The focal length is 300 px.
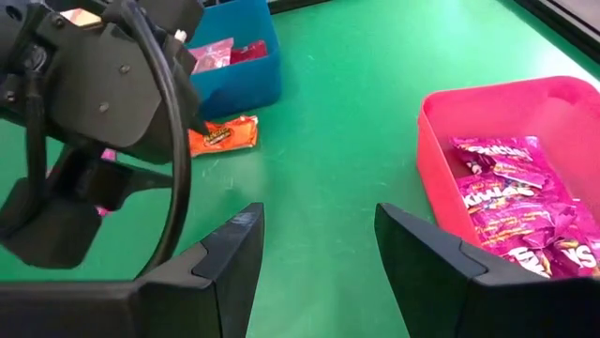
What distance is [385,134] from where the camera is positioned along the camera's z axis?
11.92 inches

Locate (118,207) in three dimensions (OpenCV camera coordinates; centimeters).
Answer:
(-11.0, 2.4, 18.6)

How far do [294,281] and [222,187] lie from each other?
0.113 metres

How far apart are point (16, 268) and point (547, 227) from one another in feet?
1.394

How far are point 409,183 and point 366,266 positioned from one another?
85 mm

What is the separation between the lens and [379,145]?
0.296 meters

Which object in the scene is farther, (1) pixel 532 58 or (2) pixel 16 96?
(1) pixel 532 58

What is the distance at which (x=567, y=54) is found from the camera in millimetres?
335

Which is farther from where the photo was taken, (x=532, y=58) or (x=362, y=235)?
(x=532, y=58)

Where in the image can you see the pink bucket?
[441,140]

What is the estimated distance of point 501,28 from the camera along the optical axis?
37.6 cm

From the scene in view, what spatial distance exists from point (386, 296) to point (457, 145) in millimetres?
138

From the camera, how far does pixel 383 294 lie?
221 mm

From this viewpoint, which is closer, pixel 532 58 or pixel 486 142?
pixel 486 142

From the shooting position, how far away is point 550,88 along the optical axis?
235mm

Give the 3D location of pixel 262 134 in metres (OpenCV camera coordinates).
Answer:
(-0.038, -0.035, 0.322)

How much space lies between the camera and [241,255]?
0.241 ft

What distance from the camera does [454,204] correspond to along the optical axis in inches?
7.59
